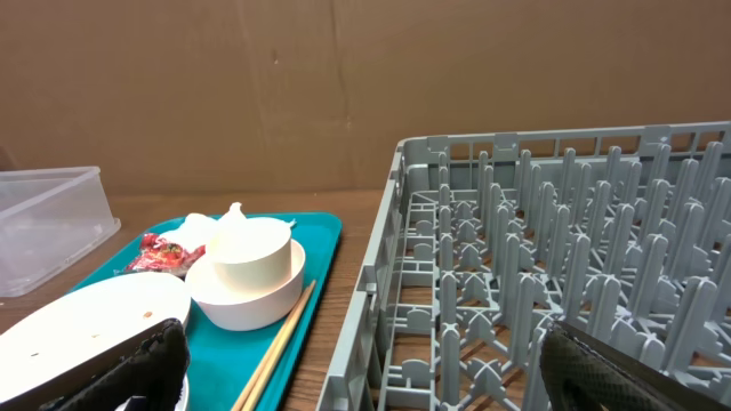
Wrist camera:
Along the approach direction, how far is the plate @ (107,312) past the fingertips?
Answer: About 9.3 inches.
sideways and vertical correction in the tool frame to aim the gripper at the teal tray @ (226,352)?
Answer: 4.9 inches to the left and 7.5 inches down.
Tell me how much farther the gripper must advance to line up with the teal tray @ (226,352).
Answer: About 6.9 inches.
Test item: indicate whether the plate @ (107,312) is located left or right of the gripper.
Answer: Left.
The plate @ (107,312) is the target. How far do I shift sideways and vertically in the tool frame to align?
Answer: 10.8 inches to the left and 7.8 inches down.
